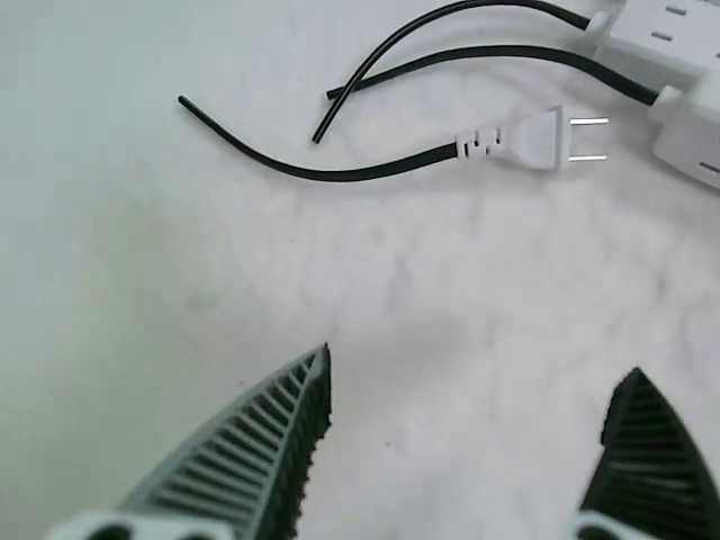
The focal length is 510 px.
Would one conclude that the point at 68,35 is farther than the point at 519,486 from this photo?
Yes

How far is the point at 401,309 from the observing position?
17.0cm

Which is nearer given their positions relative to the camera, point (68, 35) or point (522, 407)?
point (522, 407)

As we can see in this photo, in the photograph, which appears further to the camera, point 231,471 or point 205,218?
point 205,218

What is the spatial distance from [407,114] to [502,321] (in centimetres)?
8.2

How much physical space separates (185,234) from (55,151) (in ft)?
0.227

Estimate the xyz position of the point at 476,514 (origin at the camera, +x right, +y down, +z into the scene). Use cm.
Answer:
(3.8, 7.4, 15.3)

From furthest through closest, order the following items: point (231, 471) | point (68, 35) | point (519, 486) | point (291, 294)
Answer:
point (68, 35)
point (291, 294)
point (519, 486)
point (231, 471)

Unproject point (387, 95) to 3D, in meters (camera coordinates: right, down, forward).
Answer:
(0.014, -0.064, 0.192)

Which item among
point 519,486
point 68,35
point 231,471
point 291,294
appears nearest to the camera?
point 231,471

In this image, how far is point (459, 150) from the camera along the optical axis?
168mm

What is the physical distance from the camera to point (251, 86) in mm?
201

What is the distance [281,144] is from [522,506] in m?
0.146

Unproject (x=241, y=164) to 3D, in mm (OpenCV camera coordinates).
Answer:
(-41, -38, 193)

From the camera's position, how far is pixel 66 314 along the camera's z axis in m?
0.188

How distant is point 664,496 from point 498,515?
0.275 ft

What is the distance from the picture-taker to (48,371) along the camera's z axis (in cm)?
18.3

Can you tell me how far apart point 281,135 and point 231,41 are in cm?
4.9

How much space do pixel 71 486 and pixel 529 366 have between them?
0.156 metres

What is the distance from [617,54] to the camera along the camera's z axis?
0.171m

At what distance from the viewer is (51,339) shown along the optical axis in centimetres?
18.6

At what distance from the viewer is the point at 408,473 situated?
15.8 cm

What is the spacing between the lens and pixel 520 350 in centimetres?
16.2
